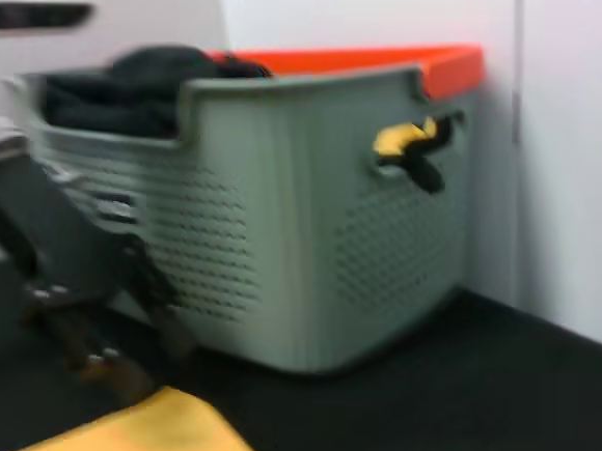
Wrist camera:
Estimate depth: the point at <52, 112>. -> About 20.3 in.
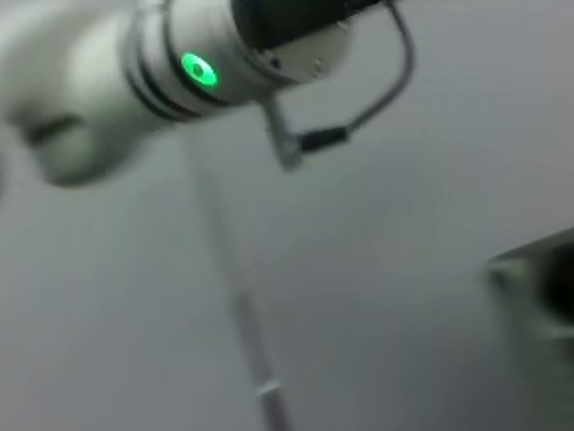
Estimate depth: the point at <419, 122>. -> About 30.1 in.
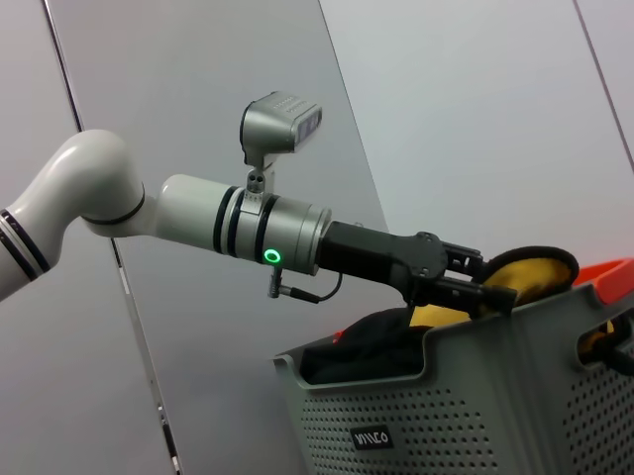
Estimate depth: the plain black cloth at <367, 345>. -> About 23.8 in.
